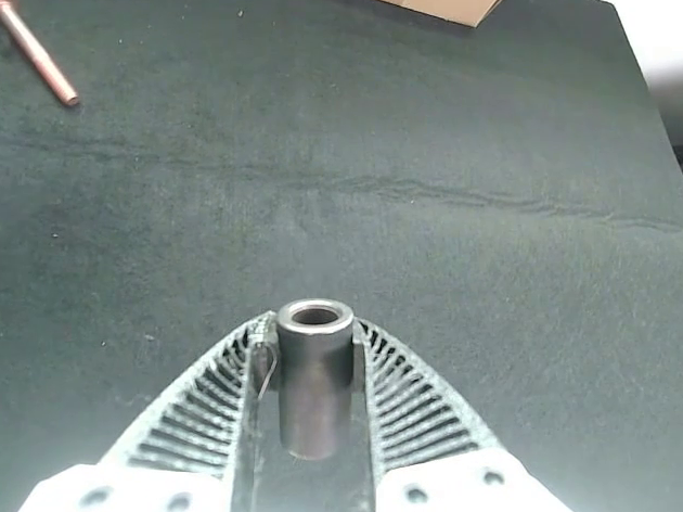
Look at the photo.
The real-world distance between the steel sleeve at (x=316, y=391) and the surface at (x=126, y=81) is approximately 0.274 m.
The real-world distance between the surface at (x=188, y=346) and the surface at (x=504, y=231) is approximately 0.253 m.
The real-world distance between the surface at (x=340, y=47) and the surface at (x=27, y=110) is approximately 0.234 m.
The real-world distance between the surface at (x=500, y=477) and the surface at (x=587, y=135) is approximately 0.478 m.
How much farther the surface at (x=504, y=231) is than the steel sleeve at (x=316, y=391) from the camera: 0.263 m.
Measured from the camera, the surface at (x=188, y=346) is 0.266 m away.
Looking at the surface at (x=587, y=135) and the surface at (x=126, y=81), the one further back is the surface at (x=587, y=135).
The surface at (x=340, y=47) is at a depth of 0.403 m.
